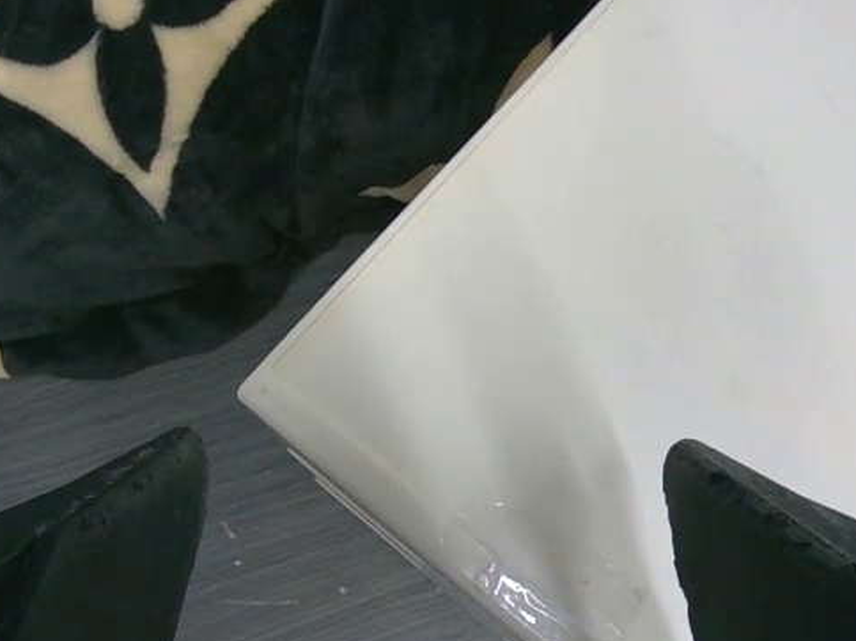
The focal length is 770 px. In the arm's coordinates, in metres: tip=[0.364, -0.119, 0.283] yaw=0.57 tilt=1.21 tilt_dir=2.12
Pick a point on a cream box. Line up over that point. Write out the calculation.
Cream box: pixel (791, 248)
Going straight down, the gripper lands at: (426, 475)
Error right in the picture ≈ 0.092 m
Error up in the picture ≈ 0.058 m
Picture right, in the arm's axes = (cos(yaw), sin(yaw)) = (cos(0.57), sin(0.57)) = (0.842, 0.540)
Picture up, in the arm's axes = (-sin(yaw), cos(yaw)) = (-0.540, 0.842)
Move = error right · picture right + error up · picture up = 0.092 · (0.842, 0.540) + 0.058 · (-0.540, 0.842) = (0.046, 0.099) m
Target = tip + move = (0.364, -0.119) + (0.046, 0.099) = (0.410, -0.020) m
Distance to move = √(0.046² + 0.099²) = 0.109 m
Lined up to begin with (within 0.02 m)? 0.109 ≥ 0.02, so no
